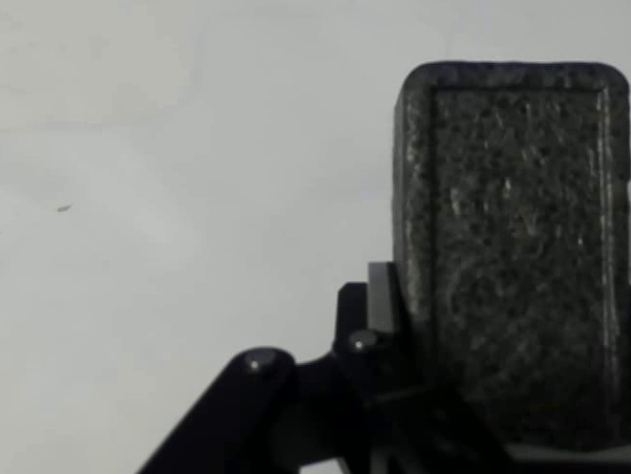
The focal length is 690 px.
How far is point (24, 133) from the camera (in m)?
0.234
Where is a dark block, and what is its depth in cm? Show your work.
Location: (520, 261)
Edges: (392, 259), (628, 253)
Size in pixels = √((628 - 392)² + (259 - 253)²) = 236 px
Physical size ≈ 4.9 cm
Depth = focal length × physical size / size in pixels = 690 × 4.9 / 236 = 14.3 cm
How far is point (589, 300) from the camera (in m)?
0.143
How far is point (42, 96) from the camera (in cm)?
24.5
